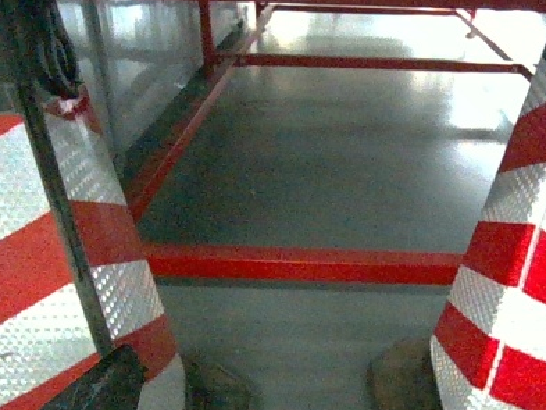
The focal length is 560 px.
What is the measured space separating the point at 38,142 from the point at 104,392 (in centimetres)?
37.1

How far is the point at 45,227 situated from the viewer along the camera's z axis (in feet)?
1.460

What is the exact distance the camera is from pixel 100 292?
1.577 ft

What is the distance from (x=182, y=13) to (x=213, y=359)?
1329mm

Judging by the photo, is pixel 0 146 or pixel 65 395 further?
pixel 0 146

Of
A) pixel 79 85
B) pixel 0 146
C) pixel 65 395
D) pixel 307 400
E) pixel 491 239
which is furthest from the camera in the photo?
pixel 307 400

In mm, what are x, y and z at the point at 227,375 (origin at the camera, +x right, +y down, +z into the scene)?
(-63, 238, 777)

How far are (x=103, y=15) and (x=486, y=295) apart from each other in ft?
3.387

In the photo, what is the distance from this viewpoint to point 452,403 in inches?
24.80

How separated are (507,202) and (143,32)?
47.36 inches

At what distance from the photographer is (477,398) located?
578mm

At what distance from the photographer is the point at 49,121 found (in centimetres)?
43.9

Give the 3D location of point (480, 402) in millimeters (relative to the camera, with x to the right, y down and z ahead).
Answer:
(224, 214, 576)

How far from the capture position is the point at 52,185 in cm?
43.4

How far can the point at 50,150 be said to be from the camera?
43.5 cm

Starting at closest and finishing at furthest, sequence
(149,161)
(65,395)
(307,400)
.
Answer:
(65,395) → (307,400) → (149,161)

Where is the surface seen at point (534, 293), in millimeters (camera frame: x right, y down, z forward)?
(255, 87, 520)

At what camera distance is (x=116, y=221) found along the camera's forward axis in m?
0.534

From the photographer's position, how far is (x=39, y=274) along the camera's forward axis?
45.8 cm

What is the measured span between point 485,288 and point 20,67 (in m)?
0.474

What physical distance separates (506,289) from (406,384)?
1.031ft

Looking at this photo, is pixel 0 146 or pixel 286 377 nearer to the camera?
pixel 0 146
